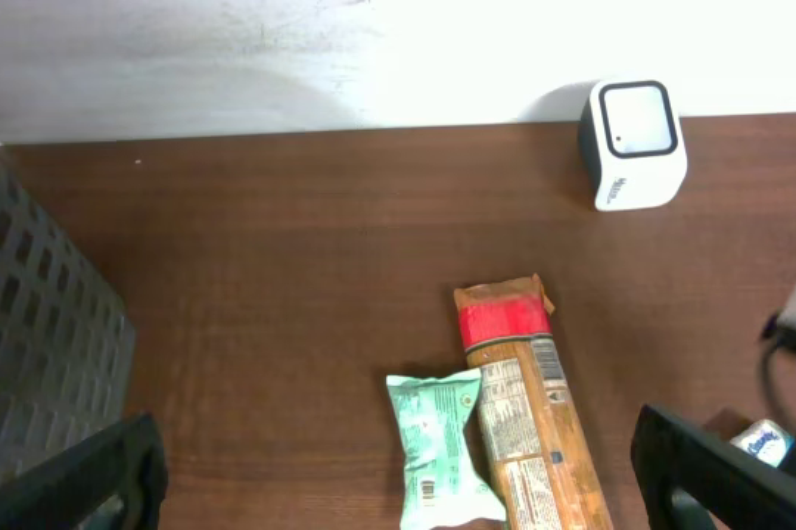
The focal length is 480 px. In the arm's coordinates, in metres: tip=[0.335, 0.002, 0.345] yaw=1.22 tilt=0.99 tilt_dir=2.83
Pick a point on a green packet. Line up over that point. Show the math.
Green packet: pixel (450, 498)
Going straight down, the gripper lands at: (423, 519)
Offset right in the image: about 0.023 m
Offset up in the image: about 0.014 m
Image right, in the arm's axes = (cos(yaw), sin(yaw)) = (cos(1.22), sin(1.22)) = (0.344, 0.939)
Image up, in the arm's axes = (-sin(yaw), cos(yaw)) = (-0.939, 0.344)
Move = offset right * image right + offset up * image up = 0.023 * (0.344, 0.939) + 0.014 * (-0.939, 0.344) = (-0.005, 0.026) m
Goal = tip + move = (0.335, 0.002) + (-0.005, 0.026) = (0.330, 0.028) m
Distance to move = sqrt((-0.005)^2 + 0.026^2) = 0.026 m
Lined up before the move (within 0.02 m)? 0.026 >= 0.02, so no
